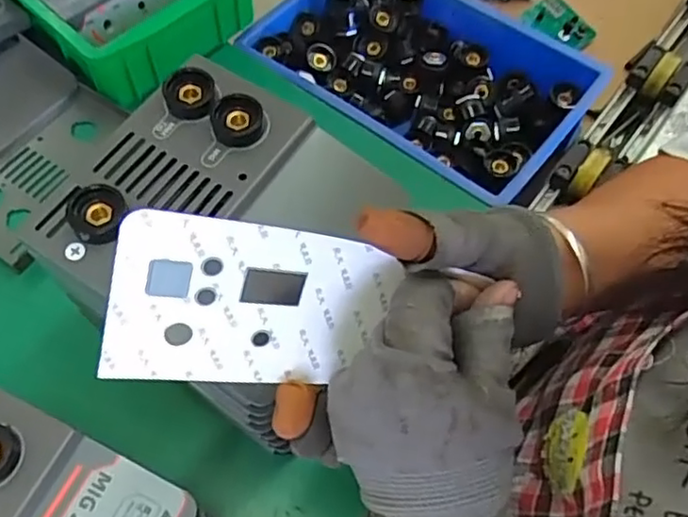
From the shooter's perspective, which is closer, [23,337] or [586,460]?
[586,460]

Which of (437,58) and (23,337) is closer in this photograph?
(23,337)

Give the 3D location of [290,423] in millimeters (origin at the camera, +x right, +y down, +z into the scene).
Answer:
(-22, 67, 266)

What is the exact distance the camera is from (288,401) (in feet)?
0.89

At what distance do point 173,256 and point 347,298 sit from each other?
74 millimetres

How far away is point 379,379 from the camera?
23.0 centimetres

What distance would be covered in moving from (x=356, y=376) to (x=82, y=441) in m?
0.19

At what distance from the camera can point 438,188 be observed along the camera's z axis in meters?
0.53

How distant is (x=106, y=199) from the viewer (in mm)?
344

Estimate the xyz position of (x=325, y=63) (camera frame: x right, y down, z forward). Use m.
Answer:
(-0.019, -0.193, 0.631)

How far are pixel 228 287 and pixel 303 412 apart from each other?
64mm

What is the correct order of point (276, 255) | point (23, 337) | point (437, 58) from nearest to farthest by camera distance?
point (276, 255) → point (23, 337) → point (437, 58)

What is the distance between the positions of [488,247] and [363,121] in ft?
1.06

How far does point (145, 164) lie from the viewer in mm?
367

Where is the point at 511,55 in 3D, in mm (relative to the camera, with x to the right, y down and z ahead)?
(164, -201, 633)

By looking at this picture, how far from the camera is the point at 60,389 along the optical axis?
0.44 m

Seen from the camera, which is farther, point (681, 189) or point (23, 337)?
point (23, 337)

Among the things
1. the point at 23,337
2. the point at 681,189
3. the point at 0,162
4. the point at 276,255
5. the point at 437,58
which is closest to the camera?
the point at 276,255

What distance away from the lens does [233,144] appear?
1.207 ft

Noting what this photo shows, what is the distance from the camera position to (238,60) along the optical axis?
0.59 m

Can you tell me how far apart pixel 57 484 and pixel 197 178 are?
0.18 meters

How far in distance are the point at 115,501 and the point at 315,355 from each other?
0.15 meters

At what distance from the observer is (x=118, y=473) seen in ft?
1.13
